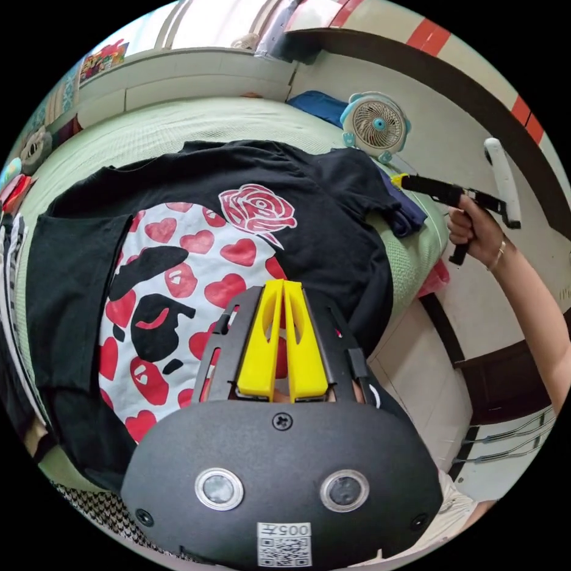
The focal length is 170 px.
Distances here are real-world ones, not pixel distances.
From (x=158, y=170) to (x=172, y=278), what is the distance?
0.191 m

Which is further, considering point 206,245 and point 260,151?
point 260,151

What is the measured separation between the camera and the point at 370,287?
0.696 feet

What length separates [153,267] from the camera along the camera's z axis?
0.151 metres

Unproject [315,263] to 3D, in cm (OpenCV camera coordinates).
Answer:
(3.7, -2.7, 20.5)

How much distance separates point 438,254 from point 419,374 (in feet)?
2.730

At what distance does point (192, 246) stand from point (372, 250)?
9.65 inches

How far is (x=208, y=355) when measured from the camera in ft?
0.234

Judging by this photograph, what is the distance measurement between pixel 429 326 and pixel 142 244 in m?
1.534

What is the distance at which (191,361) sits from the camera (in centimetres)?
12.5

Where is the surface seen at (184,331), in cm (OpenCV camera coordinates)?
(-8.9, 4.0, 13.4)

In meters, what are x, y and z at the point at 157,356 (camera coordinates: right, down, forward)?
(-0.113, 0.061, 0.118)

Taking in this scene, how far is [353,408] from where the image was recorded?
0.156 ft

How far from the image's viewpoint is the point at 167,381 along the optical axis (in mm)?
113

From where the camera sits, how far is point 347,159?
31.6 cm

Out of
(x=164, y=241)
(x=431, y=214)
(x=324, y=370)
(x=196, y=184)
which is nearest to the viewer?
(x=324, y=370)

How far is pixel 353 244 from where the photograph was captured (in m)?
0.236

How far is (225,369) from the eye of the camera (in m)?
0.066

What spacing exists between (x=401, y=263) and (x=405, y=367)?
2.891 ft

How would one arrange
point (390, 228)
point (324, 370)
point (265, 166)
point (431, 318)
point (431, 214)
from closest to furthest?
point (324, 370) < point (265, 166) < point (390, 228) < point (431, 214) < point (431, 318)

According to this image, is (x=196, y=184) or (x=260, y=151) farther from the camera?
(x=260, y=151)

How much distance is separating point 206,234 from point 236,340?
15.8 centimetres

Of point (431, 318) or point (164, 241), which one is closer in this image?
point (164, 241)
